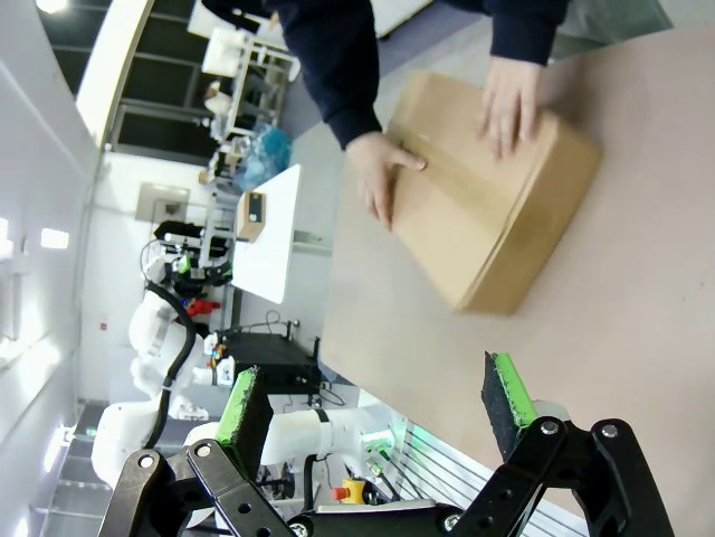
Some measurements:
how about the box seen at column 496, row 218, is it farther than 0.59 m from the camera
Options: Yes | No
No
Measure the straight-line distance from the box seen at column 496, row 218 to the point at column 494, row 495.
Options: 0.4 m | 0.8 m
0.4 m
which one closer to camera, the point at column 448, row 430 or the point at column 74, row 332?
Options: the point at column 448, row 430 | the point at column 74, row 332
the point at column 448, row 430
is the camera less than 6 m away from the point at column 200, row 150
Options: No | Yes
Yes
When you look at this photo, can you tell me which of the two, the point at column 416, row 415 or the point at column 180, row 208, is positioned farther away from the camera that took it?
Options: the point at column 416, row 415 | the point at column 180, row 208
the point at column 180, row 208
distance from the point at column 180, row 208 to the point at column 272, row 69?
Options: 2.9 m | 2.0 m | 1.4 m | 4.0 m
2.0 m
